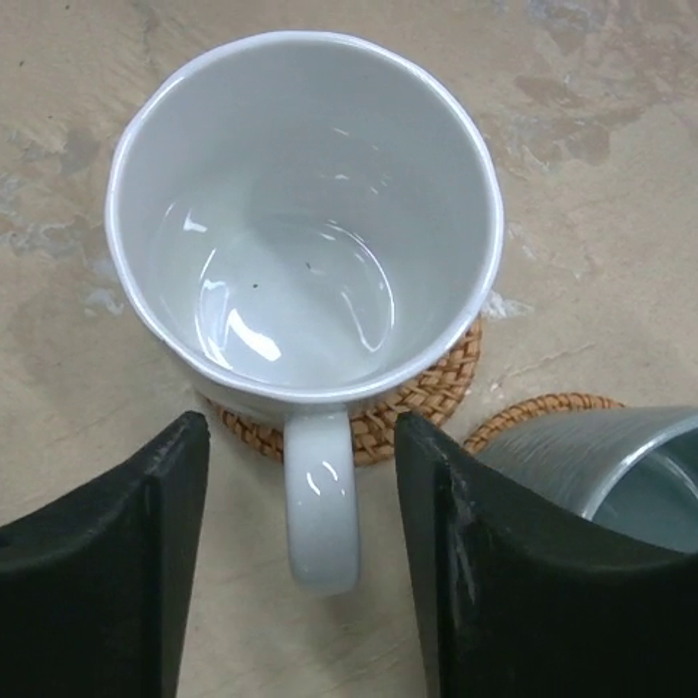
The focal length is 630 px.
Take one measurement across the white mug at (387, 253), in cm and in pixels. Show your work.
Real size ≈ 7.7 cm
Opposite edges: (187, 374), (498, 188)
Apparent size = √((498 − 187)² + (374 − 188)²) = 362 px
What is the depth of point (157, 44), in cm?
25.2
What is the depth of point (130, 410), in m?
0.221
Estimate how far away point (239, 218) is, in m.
0.176
